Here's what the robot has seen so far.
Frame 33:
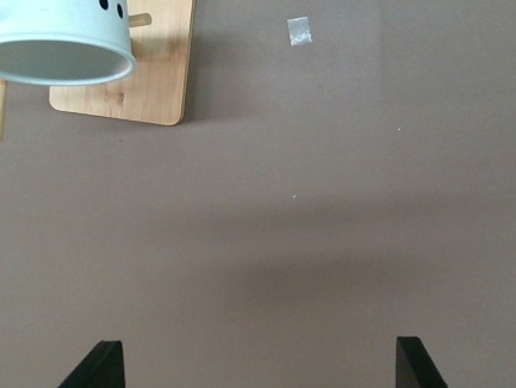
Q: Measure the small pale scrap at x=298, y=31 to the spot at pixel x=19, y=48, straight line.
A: Roughly 31.4 cm
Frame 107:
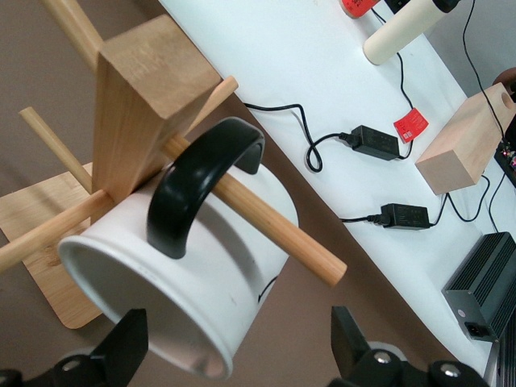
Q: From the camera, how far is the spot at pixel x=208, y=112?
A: Roughly 19.9 cm
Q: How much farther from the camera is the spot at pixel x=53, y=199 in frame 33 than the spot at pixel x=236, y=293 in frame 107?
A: 47.2 cm
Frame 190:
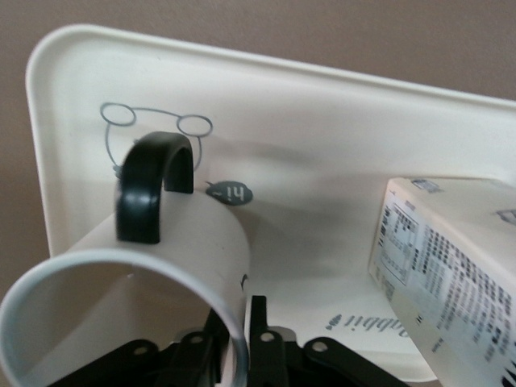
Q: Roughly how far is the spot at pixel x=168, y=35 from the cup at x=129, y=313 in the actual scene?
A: Roughly 16.1 cm
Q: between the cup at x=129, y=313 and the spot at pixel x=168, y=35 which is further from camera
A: The cup at x=129, y=313
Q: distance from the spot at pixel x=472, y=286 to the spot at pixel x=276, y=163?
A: Roughly 11.2 cm
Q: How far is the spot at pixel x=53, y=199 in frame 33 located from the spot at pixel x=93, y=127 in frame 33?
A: Roughly 10.8 cm
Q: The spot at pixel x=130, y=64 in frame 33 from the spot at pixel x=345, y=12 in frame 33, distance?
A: Roughly 29.6 cm
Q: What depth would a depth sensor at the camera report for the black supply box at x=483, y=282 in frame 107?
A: Roughly 64.0 cm
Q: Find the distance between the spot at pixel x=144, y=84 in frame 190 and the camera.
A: Roughly 16.4 cm
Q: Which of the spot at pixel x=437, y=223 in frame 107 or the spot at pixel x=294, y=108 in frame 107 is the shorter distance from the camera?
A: The spot at pixel x=294, y=108 in frame 107
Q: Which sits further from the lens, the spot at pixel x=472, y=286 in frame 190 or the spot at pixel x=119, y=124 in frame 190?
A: The spot at pixel x=119, y=124 in frame 190
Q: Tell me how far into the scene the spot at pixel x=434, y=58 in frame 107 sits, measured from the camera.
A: Roughly 90.3 cm
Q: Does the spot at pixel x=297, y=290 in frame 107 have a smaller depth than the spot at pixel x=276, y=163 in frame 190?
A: No
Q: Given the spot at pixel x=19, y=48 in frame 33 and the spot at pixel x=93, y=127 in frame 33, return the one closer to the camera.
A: The spot at pixel x=19, y=48 in frame 33
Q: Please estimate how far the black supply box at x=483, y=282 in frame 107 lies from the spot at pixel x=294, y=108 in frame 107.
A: Roughly 52.8 cm
